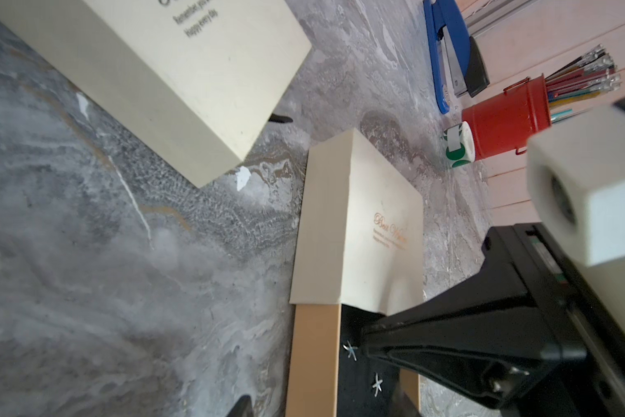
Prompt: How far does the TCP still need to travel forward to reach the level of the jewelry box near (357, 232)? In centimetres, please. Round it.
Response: Close to 7 cm.

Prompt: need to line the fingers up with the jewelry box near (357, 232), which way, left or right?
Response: For the jewelry box near (357, 232), it's right.

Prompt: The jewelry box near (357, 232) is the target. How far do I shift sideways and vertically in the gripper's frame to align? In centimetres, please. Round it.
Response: The gripper should go 2 cm to the right and 3 cm up.

